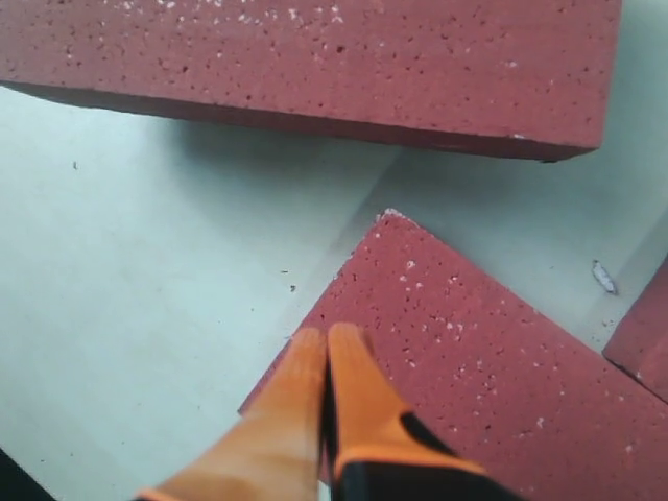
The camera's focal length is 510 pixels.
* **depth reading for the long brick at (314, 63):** 7.4 inches
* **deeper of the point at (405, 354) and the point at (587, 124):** The point at (405, 354)
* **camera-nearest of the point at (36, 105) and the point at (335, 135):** The point at (335, 135)
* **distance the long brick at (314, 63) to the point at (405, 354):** 5.1 inches
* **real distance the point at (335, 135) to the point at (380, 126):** 1.5 inches
